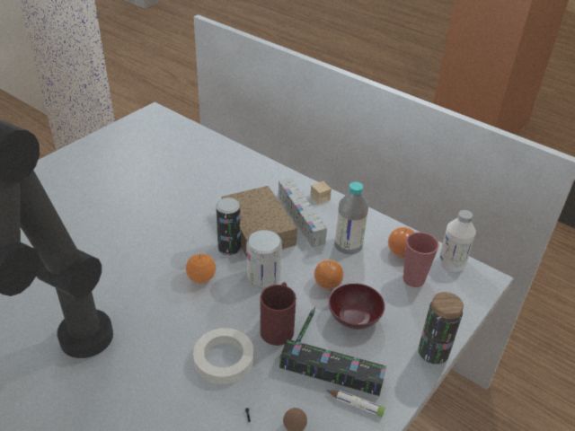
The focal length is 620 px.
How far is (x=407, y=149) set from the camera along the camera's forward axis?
167.8cm

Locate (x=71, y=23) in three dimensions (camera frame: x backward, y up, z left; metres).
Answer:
(-2.053, 0.633, 0.713)

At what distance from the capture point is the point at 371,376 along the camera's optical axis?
1.147 metres

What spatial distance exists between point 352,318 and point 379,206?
24.29 inches

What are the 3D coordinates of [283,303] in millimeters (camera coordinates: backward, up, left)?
(-1256, -177, 8)

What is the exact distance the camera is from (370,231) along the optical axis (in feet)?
4.978

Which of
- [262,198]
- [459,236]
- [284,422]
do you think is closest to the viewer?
[284,422]

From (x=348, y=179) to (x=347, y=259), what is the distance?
0.486 metres

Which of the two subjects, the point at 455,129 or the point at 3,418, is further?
the point at 455,129

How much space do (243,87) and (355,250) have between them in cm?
77.0

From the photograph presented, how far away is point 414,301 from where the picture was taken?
52.96 inches

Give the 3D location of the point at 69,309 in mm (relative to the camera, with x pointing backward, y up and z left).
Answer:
(-1138, -172, 399)

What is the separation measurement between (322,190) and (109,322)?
0.625 meters

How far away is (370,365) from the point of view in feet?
3.824

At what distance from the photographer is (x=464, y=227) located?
1.352 meters

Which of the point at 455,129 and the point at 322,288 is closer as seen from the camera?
the point at 322,288

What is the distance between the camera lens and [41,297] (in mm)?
1316

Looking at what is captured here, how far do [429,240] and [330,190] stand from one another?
0.327m

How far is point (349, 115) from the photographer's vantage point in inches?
68.75

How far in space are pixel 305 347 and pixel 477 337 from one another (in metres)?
0.861

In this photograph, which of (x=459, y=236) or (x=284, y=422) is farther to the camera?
(x=459, y=236)

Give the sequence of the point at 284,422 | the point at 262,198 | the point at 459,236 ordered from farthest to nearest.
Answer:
the point at 262,198 > the point at 459,236 > the point at 284,422

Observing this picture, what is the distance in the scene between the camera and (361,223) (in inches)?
54.98
